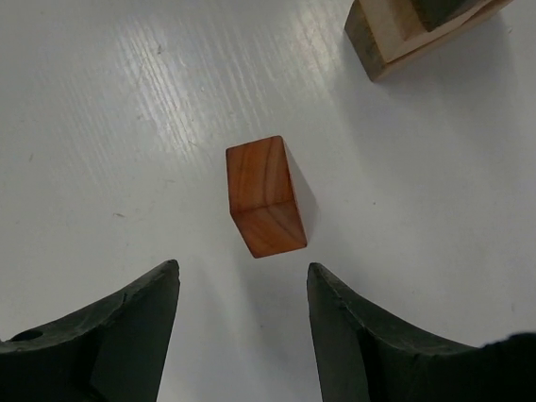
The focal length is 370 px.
> Seen in this image, does the gripper lie right or left of the tower at (x=408, y=28)?
Left
> As the image shows it, is the loose reddish block at (x=264, y=196) left or right of the tower at (x=408, y=28)?
Left
> To land on the tower at (x=408, y=28), should the loose reddish block at (x=264, y=196) move up or down on screen?
Up
